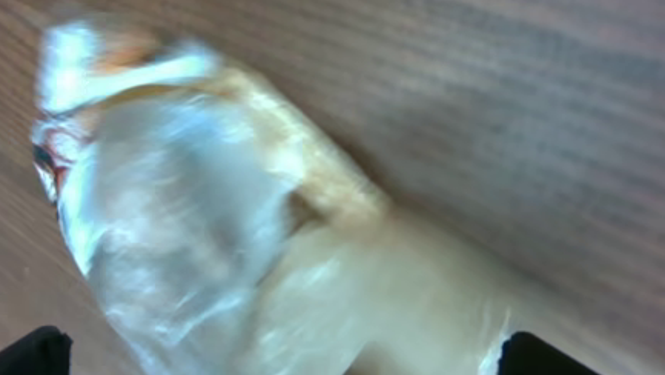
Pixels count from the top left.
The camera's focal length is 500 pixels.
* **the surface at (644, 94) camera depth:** 0.193 m.
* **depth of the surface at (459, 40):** 0.204 m.
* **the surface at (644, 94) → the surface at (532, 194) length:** 0.054 m.
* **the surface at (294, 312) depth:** 0.218 m.
